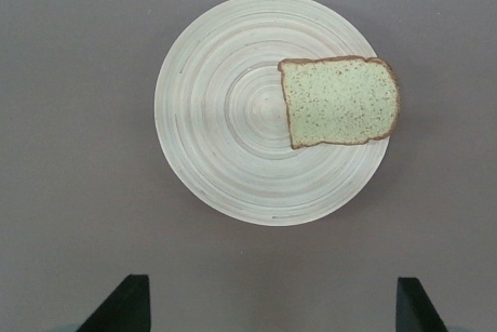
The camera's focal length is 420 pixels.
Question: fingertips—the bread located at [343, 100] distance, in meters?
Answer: From the fingertips, the distance to the bread located at [343, 100] comes to 0.363 m.

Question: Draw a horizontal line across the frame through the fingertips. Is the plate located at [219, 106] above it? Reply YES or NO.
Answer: YES.

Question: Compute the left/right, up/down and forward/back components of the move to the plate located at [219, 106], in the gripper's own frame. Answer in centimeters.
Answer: In the end effector's own frame, reaching the plate located at [219, 106] takes a move of 9.7 cm to the left, 5.5 cm up and 39.1 cm forward.

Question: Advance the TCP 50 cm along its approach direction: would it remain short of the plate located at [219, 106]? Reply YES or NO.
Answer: NO

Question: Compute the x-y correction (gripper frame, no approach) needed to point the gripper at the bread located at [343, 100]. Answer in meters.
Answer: The in-plane displacement from the gripper axis to the bread located at [343, 100] amounts to 0.060 m to the right and 0.064 m up.

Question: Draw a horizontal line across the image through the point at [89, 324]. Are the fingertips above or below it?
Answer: The fingertips appear above the point at [89, 324] in the image.

